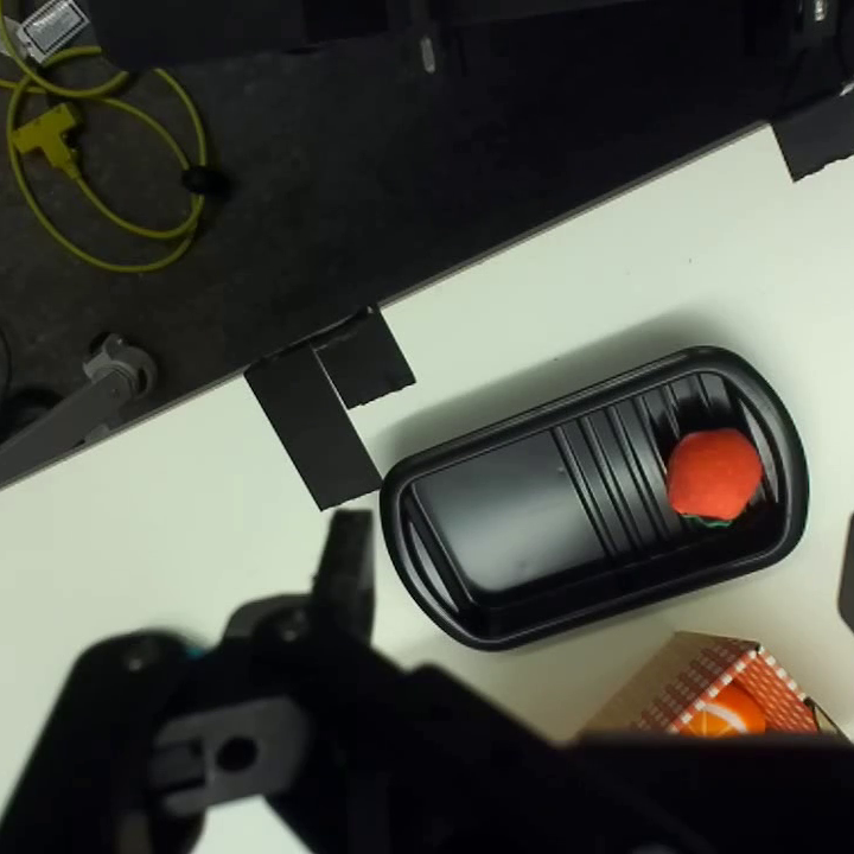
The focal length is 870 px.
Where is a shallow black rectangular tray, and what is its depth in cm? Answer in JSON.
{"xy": [541, 541], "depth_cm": 58.3}
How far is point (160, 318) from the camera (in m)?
1.466
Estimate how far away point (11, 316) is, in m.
1.506
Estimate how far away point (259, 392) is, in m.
0.572
